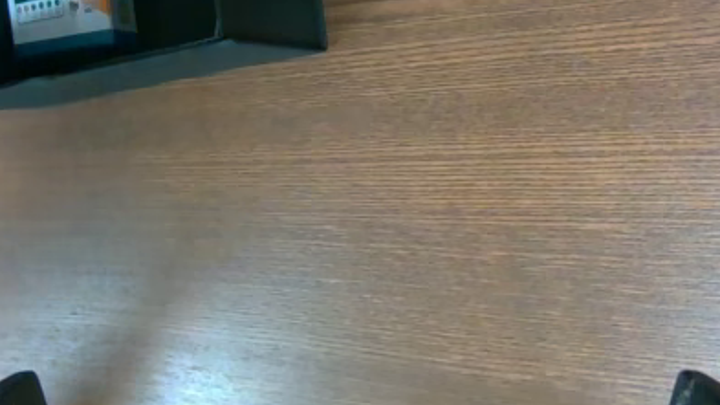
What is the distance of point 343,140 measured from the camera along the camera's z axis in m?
0.301

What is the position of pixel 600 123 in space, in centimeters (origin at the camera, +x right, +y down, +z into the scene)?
(10.3, -3.4, 25.3)

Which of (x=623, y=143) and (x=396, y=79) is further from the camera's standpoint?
(x=396, y=79)

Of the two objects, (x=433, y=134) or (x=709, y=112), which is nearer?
(x=709, y=112)

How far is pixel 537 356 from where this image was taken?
0.281 metres

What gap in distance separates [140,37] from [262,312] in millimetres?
172

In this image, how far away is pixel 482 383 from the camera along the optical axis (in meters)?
0.294

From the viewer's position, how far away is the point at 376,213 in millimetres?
301

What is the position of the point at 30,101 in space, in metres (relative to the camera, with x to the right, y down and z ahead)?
(-0.189, -0.058, 0.338)

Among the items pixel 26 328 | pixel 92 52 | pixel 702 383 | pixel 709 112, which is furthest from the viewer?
pixel 26 328

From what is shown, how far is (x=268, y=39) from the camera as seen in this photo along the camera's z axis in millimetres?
249

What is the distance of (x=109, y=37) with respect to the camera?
32.1 cm

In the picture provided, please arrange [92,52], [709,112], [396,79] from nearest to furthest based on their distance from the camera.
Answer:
1. [709,112]
2. [396,79]
3. [92,52]

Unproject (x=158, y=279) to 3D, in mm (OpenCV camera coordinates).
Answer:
(-122, 47, 364)

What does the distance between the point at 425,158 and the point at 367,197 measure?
0.037 m

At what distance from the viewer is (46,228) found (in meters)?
0.395

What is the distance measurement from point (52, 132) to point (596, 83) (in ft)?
1.065

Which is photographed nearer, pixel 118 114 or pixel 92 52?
pixel 92 52

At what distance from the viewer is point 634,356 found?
26.3 centimetres

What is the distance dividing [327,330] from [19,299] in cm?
24.0

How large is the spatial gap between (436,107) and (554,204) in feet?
0.229

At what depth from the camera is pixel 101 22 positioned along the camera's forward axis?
1.048ft

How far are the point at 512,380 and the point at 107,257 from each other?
0.255m
